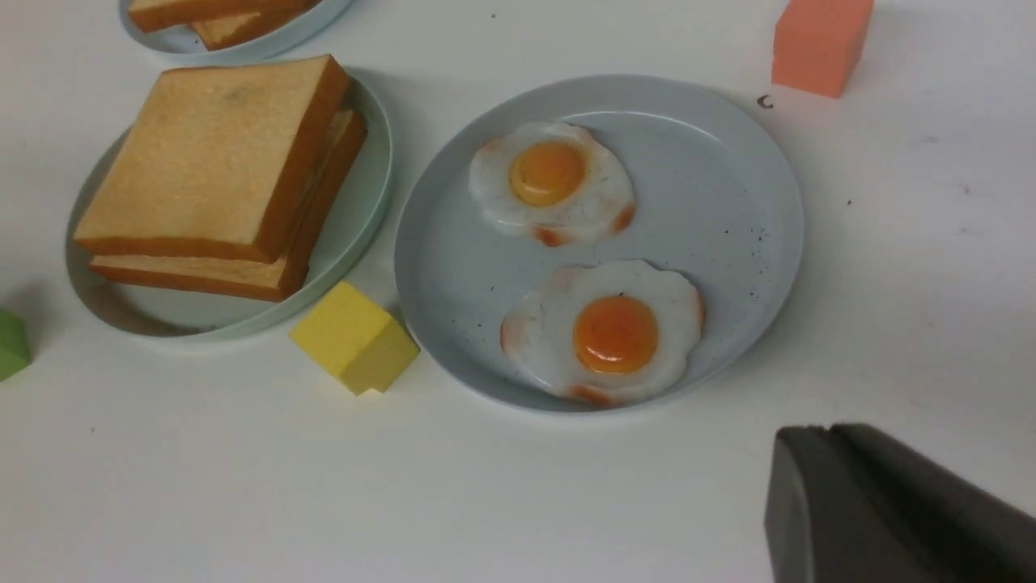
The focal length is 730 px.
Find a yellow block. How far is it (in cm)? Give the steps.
Pixel: (350, 337)
Edges: (315, 305), (395, 377)
Apparent size = sqrt((395 - 315)^2 + (377 - 305)^2) = 108 px
Actual size ≈ 4.8 cm
Depth = focal length * actual size / apparent size = 730 * 4.8 / 108 = 32.4 cm
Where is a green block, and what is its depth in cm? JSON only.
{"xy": [16, 359], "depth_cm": 38.1}
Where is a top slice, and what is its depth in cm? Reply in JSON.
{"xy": [203, 187], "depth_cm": 36.3}
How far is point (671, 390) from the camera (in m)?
0.306
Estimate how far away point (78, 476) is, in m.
0.350
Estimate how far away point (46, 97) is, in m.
0.503
